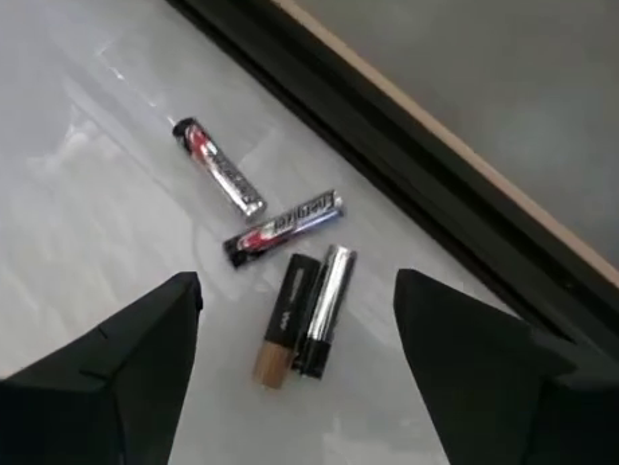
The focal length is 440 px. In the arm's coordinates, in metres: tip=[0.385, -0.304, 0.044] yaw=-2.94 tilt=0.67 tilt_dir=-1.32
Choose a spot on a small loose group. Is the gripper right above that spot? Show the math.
Small loose group: at (290, 304)
Spot straight below the gripper: (293, 311)
Offset right in the picture ≈ -0.001 m
Offset up in the picture ≈ 0.002 m
Picture right, in the arm's axes = (cos(yaw), sin(yaw)) = (cos(-2.94), sin(-2.94)) = (-0.980, -0.200)
Picture up, in the arm's axes = (-sin(yaw), cos(yaw)) = (0.200, -0.980)
Move = offset right · picture right + offset up · picture up = -0.001 · (-0.980, -0.200) + 0.002 · (0.200, -0.980) = (0.001, -0.002) m
Target = tip + move = (0.385, -0.304) + (0.001, -0.002) = (0.386, -0.306) m
Distance to move = √(0.001² + (-0.002)²) = 0.002 m
Lined up (within 0.02 m)? 0.002 < 0.02, so yes
